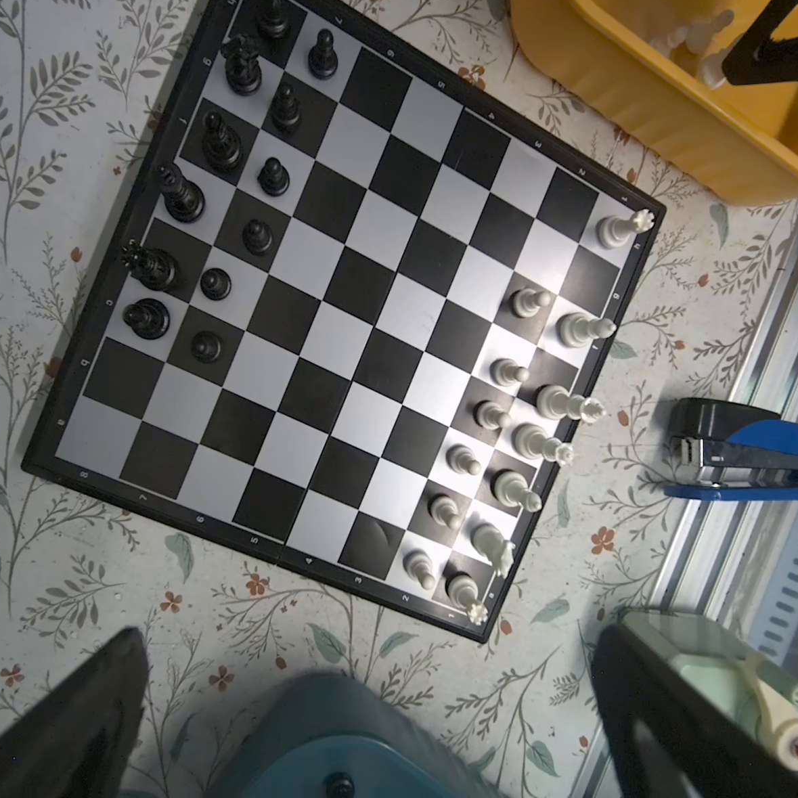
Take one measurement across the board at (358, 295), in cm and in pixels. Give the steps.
Real size: about 27.9 cm
Edges: (253, 555), (450, 72)
Apparent size = sqrt((450 - 253)^2 + (555 - 72)^2) = 522 px
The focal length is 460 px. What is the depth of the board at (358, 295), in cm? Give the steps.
Distance from the camera = focal length * real size / apparent size = 460 * 27.9 / 522 = 24.6 cm
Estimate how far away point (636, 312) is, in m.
0.30
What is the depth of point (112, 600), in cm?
26.4
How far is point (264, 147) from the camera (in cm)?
24.4
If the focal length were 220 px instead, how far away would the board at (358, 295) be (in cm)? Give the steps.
Distance from the camera = focal length * real size / apparent size = 220 * 27.9 / 522 = 11.8 cm
